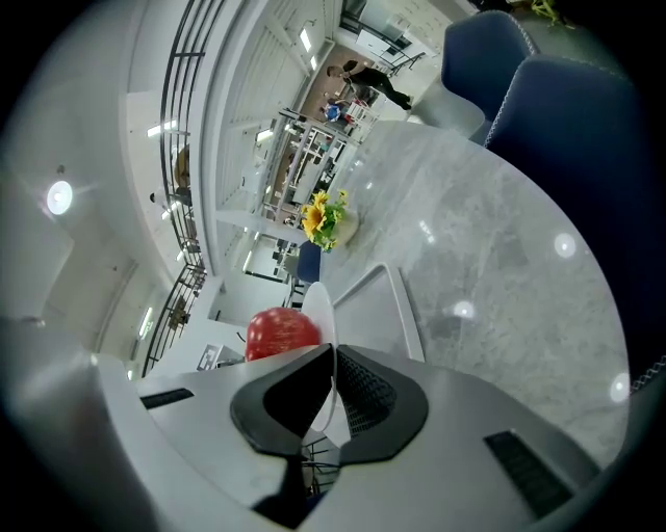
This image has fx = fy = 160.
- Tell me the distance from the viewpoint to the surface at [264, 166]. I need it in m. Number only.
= 2.153
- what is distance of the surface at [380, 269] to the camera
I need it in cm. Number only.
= 31.7
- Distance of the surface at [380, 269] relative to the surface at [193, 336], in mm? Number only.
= 3502
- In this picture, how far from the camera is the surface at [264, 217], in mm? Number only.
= 2983
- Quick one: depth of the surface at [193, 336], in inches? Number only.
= 86.5
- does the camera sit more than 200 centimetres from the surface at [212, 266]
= yes
